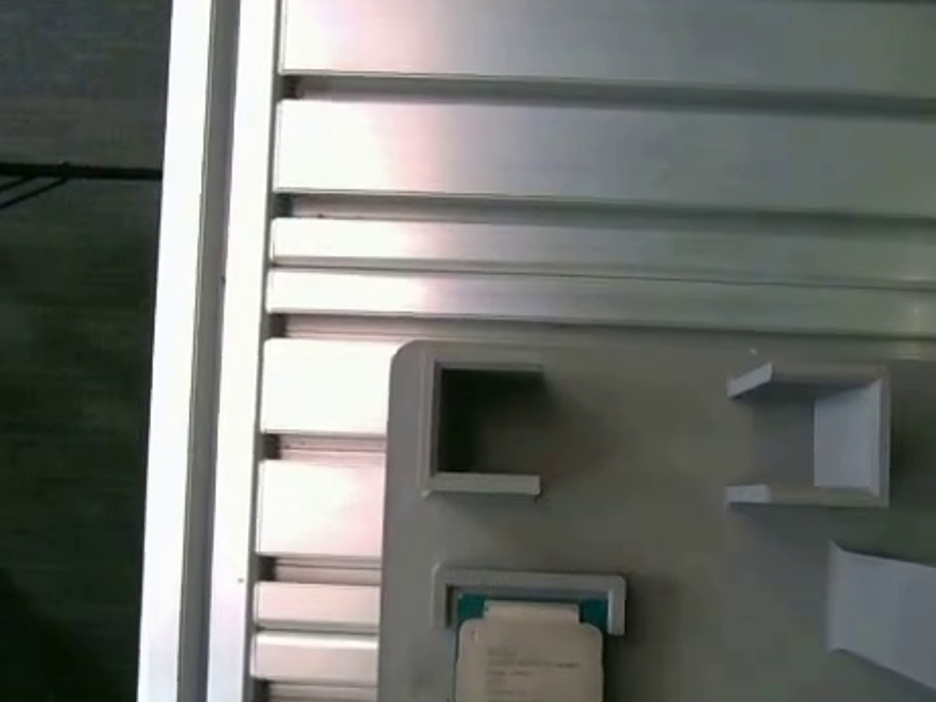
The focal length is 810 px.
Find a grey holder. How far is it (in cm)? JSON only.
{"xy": [823, 418], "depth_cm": 24.8}
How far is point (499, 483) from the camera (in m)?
0.217
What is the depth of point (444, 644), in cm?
25.3
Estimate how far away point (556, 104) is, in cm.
26.8
